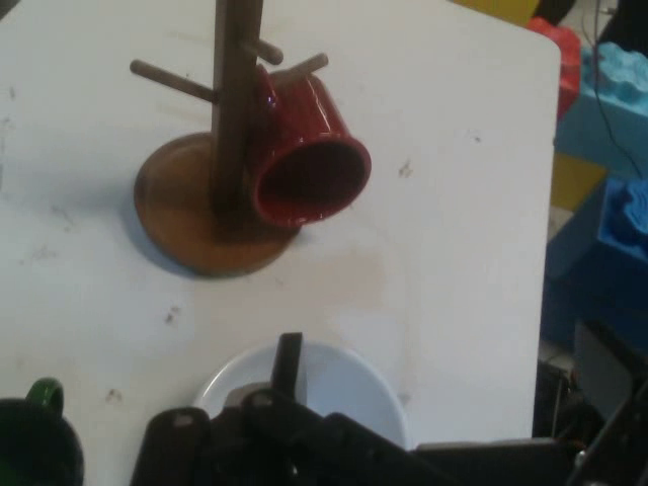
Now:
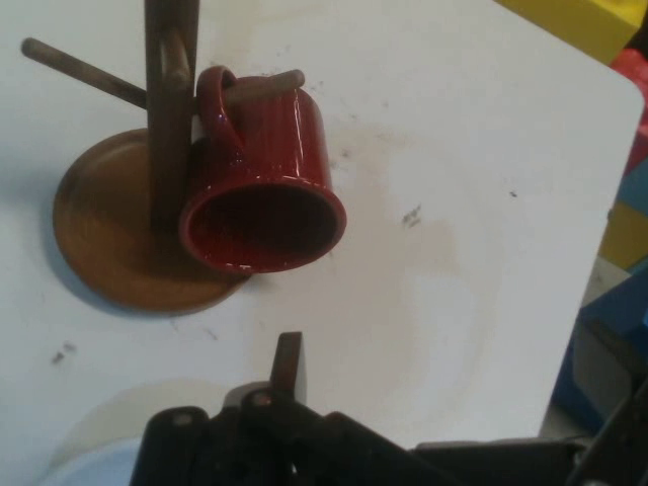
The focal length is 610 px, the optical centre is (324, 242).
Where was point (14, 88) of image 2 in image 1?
[68, 124]
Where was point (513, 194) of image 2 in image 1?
[477, 139]
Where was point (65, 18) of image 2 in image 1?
[90, 63]
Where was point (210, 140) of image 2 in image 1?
[264, 119]
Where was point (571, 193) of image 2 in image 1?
[521, 131]
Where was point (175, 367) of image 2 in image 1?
[258, 309]
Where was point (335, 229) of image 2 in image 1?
[362, 173]
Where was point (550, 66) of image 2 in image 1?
[480, 37]
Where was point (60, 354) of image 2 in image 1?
[170, 316]
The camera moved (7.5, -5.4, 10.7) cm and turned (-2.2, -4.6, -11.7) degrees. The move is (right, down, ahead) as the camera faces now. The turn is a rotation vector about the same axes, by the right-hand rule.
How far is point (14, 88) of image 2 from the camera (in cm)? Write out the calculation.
Match in image 1: (68, 124)
Lens distortion: small
Corrected for the turn = (68, 124) rotated by (2.2, 4.6, 11.7) degrees = (152, 59)
Parallax in x = 152 − 14 = 138 px
Pixels from centre = 152 − 324 = -172 px
Depth = (focal length × move right − pixels from centre × move ahead) ÷ parallax = (610 × 7.5 − (-172) × 10.7) ÷ 138 = (4575 − (-1840.4)) ÷ 138 = 6415.4 ÷ 138 = 46.5 cm
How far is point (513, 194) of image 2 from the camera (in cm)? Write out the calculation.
Match in image 1: (477, 139)
Lens distortion: small
Corrected for the turn = (477, 139) rotated by (2.2, 4.6, 11.7) degrees = (552, 151)
Parallax in y = 151 − 194 = -43 px
Pixels from centre = 151 − 242 = -91 px
Depth = (focal length × move down − pixels from centre × move ahead) ÷ parallax = (610 × (-5.4) − (-91) × 10.7) ÷ (-43) = (-3294 − (-973.7)) ÷ (-43) = -2320.3 ÷ (-43) = 54.0 cm
